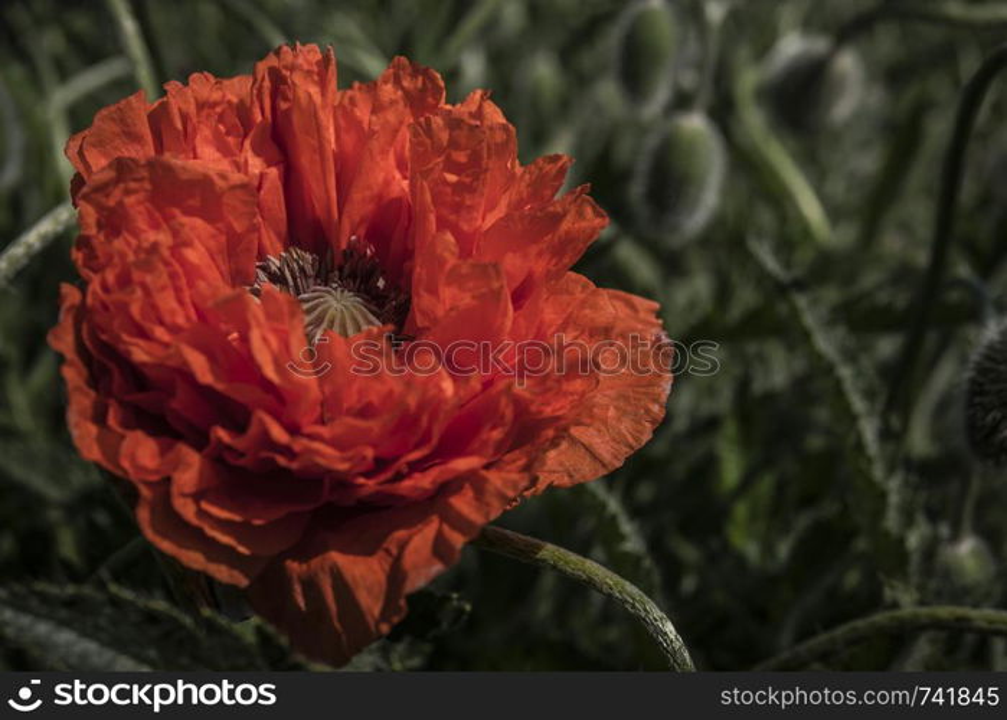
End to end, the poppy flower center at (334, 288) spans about 2.9 cm.
